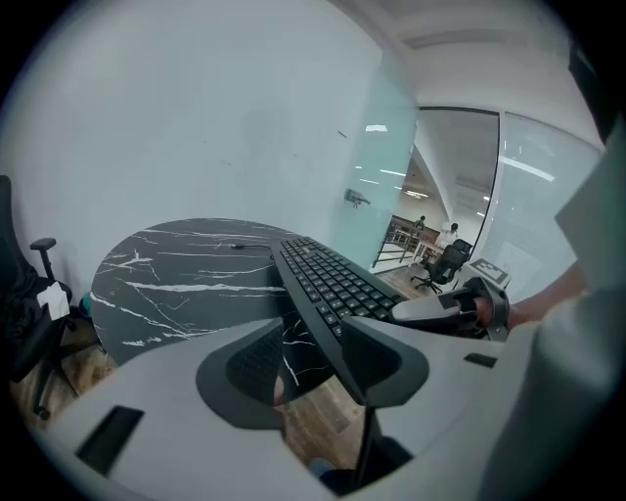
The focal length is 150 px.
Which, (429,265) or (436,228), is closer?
(429,265)

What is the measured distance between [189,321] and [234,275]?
0.527ft

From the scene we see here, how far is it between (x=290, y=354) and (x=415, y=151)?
293.7 cm

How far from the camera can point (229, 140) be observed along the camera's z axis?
0.57m

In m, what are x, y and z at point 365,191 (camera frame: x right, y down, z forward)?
(0.460, -0.490, 1.186)

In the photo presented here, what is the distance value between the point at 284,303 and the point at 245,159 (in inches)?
28.49

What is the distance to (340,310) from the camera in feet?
0.59

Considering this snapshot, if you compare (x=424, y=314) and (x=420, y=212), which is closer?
(x=424, y=314)

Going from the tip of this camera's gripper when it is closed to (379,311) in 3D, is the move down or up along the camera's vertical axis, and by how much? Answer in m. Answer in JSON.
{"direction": "down", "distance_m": 0.026}

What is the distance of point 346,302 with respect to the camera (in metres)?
0.19

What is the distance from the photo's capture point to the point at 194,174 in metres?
0.55

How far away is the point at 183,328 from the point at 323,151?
41.51 inches

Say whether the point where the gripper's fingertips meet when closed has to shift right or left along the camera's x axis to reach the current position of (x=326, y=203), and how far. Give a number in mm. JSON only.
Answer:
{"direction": "right", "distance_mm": 96}

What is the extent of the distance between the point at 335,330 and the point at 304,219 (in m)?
0.90

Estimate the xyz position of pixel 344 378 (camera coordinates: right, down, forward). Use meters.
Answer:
(0.029, 0.115, 0.104)

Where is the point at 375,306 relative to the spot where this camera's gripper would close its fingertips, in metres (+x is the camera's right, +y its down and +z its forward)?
(0.074, 0.023, 0.065)

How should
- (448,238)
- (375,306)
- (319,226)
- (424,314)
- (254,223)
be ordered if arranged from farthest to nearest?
1. (448,238)
2. (319,226)
3. (254,223)
4. (375,306)
5. (424,314)

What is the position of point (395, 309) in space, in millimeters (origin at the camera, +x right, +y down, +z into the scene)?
(98, 72, 152)

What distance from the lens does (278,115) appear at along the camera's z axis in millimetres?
623

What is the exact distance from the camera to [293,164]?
2.635 ft

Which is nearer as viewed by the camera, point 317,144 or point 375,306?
point 375,306

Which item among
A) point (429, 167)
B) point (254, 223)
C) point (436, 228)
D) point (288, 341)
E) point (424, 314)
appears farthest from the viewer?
point (436, 228)

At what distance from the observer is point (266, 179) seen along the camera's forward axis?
75.8 centimetres

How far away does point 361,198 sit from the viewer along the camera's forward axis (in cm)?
96.6

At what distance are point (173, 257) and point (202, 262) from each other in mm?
86

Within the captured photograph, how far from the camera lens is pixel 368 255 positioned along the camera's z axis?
62.95 inches

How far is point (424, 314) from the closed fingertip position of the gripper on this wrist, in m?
0.11
